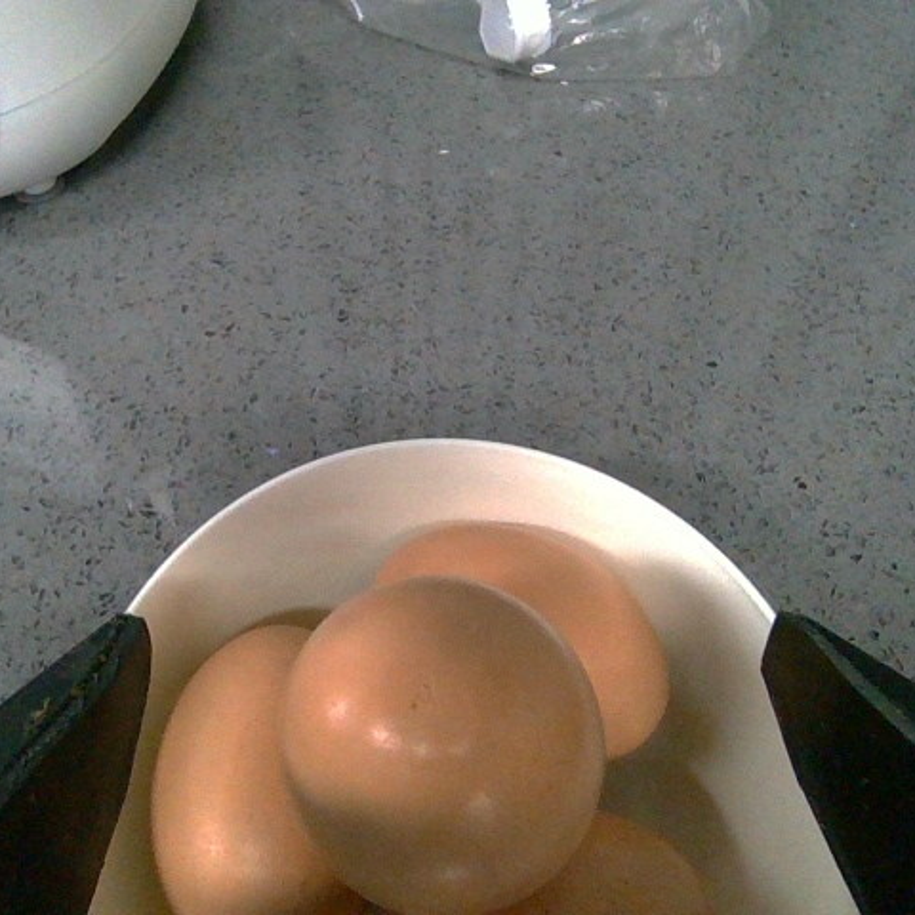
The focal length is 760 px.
For the white bowl at [304, 542] to reach the egg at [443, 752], which depth direction relative to the camera is needed: farther or closer? -> closer
In which horizontal direction in the image should the gripper be moved to line up with the white bowl at [304, 542]? -> left
Where the egg is the reference, is the white bowl at [304, 542] right or left of it in the photo? -> left
